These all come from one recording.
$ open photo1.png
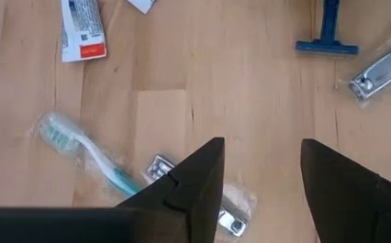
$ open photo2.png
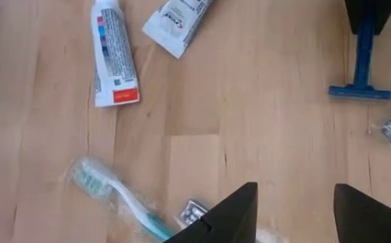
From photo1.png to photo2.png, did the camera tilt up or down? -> Up.
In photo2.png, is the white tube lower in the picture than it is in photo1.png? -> Yes.
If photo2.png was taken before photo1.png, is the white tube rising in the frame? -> Yes.
